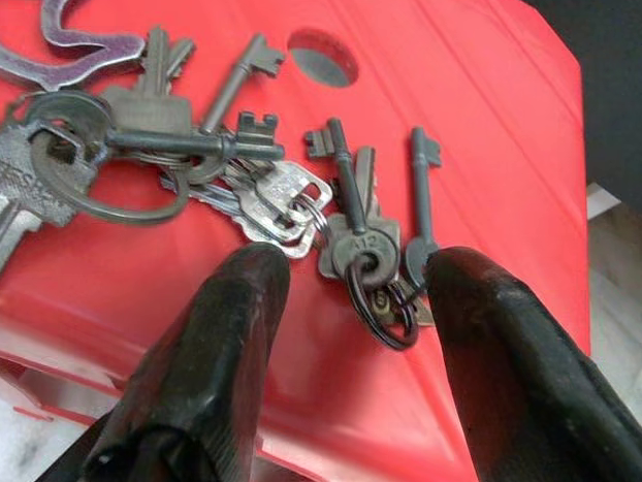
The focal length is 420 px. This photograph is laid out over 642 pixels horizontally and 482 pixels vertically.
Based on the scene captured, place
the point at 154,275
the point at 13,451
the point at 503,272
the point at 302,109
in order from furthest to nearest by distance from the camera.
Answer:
the point at 13,451, the point at 302,109, the point at 154,275, the point at 503,272

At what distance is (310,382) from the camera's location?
0.328 feet

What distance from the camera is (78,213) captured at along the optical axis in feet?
0.335

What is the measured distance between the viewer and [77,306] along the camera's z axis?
0.090 meters

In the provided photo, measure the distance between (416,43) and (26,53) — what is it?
145 millimetres

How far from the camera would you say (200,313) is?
0.218 feet

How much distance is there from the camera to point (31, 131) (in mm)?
84

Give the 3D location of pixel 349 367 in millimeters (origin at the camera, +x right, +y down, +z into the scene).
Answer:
(7, 32, 105)

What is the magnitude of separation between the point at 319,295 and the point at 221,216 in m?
0.034

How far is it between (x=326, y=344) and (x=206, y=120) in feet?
0.220

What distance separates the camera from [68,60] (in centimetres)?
10.9

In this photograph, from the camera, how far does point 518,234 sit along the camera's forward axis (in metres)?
0.152

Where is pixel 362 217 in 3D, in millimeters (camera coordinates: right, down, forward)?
(12, -7, 118)

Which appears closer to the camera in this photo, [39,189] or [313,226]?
[39,189]

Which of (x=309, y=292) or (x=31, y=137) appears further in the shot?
(x=309, y=292)

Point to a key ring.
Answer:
(379, 296)

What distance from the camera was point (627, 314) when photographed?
0.865 metres

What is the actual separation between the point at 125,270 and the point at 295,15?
0.377ft
